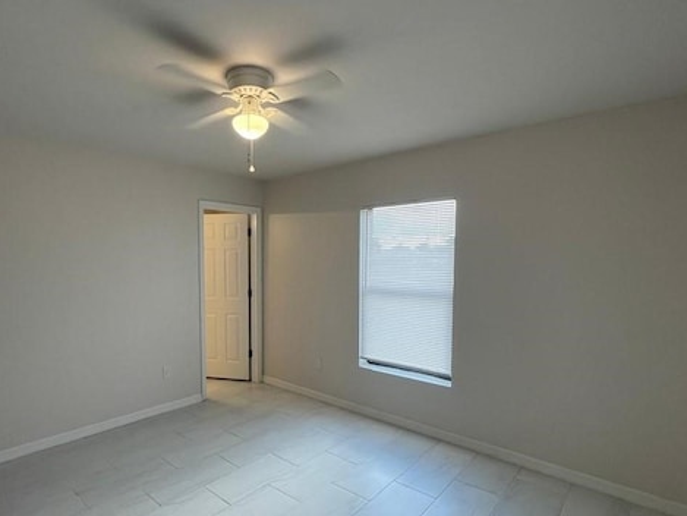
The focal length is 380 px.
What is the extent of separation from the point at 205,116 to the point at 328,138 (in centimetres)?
96

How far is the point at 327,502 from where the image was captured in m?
2.26

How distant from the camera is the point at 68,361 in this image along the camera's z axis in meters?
2.86

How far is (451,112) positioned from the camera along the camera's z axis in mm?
2576

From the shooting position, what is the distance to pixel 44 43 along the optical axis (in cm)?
157

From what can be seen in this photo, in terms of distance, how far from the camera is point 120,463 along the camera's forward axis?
8.27ft

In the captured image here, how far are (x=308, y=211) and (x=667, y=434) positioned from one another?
325cm

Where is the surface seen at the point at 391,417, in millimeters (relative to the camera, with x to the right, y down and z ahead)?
(421, 1480, 3491)

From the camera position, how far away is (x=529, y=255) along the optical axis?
2.86 meters

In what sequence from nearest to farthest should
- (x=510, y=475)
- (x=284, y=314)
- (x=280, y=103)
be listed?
(x=280, y=103)
(x=510, y=475)
(x=284, y=314)

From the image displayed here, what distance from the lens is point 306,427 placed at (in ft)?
10.9

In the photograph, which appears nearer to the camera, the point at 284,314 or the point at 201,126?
the point at 201,126

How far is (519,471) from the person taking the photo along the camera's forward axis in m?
2.76

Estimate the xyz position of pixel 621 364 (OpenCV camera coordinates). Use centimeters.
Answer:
(170, 67, 254)

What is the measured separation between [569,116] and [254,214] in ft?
10.3

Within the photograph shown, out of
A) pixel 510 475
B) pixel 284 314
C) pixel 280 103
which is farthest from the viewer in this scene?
pixel 284 314

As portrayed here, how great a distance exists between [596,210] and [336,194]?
2.15 metres

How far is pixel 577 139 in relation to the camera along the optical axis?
2710 mm

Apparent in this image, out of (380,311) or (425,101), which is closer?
(425,101)

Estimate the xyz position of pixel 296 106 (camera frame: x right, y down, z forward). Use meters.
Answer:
(-0.31, -0.92, 2.37)

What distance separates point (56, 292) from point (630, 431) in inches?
165

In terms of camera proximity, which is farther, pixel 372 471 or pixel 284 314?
pixel 284 314

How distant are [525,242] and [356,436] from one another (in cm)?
203
